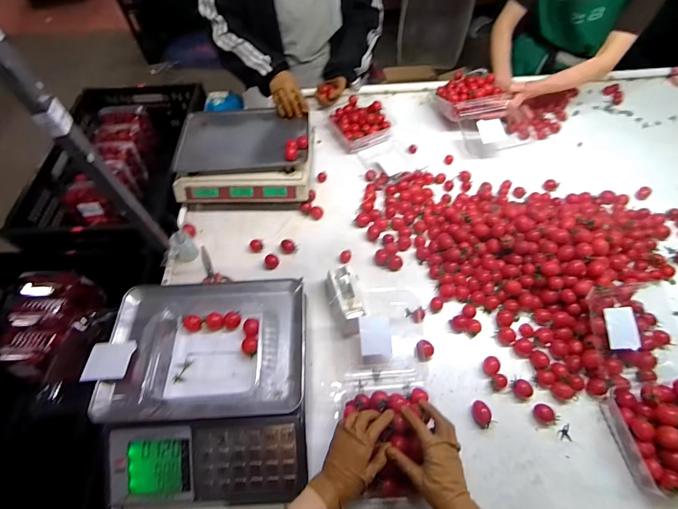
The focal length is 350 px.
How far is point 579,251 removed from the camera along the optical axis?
2.337ft

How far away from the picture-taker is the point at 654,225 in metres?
0.829

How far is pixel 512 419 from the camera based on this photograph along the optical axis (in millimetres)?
641

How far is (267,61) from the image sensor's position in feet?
3.006

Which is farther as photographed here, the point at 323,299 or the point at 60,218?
the point at 60,218

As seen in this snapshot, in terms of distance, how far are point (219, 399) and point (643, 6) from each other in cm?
129.9

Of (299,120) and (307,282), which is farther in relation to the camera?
(299,120)

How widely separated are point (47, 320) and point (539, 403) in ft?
3.523

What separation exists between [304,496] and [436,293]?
0.455 meters

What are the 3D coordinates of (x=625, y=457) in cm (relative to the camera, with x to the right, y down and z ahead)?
(48.9, 34.7, 60.0)

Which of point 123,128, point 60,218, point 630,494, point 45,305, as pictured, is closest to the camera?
point 630,494

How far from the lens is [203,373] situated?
585 mm

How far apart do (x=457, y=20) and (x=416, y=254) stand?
6.682ft

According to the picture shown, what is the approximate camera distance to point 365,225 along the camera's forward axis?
864mm

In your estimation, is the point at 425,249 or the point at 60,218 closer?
the point at 425,249

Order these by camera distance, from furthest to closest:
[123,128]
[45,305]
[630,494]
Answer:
[123,128] → [45,305] → [630,494]

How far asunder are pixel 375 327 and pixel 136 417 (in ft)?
1.397

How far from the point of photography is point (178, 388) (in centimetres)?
56.7

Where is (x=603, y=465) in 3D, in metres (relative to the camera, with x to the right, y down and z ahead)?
(0.454, 0.361, 0.602)

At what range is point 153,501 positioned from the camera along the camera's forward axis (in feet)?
1.854

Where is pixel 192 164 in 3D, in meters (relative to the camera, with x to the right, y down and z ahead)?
(-0.365, -0.223, 0.872)

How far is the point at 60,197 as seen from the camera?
39.45 inches

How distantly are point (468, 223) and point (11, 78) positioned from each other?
83.8 centimetres
